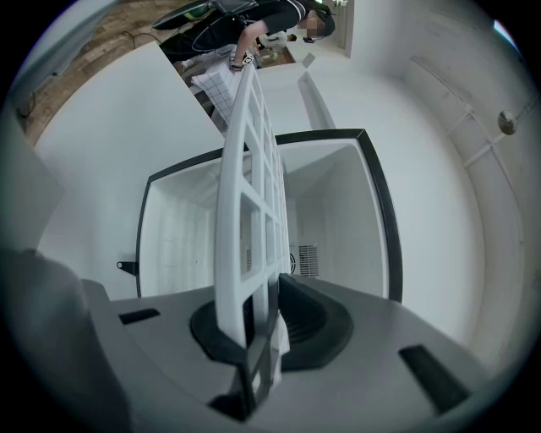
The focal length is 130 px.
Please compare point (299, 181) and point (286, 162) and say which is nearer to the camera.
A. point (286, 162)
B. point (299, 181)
A
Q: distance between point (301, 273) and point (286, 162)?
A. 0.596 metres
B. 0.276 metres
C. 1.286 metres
B
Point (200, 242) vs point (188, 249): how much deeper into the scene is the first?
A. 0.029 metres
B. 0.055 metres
B
